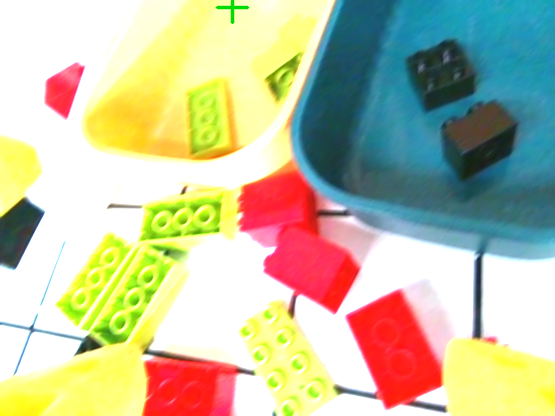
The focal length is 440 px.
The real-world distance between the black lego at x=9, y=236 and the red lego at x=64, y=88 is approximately 217 millimeters.
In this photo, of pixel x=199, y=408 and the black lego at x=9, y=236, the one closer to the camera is the black lego at x=9, y=236.
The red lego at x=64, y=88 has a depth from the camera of 366 millimeters.
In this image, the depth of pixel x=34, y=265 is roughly 347 millimeters.
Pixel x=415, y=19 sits 304 millimeters from the camera.
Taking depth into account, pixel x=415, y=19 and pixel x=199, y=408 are 286 millimeters apart.
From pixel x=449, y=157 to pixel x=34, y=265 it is 317 millimeters.
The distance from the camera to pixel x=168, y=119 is 353 millimeters.
